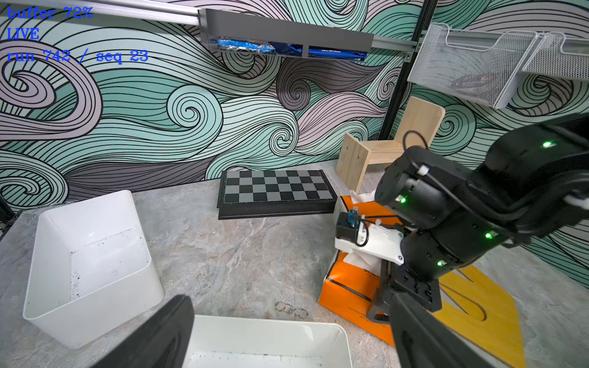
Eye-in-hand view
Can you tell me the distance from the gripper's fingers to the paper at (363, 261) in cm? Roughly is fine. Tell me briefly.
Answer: Distance from the fingertips to the paper at (363, 261): 27 cm.
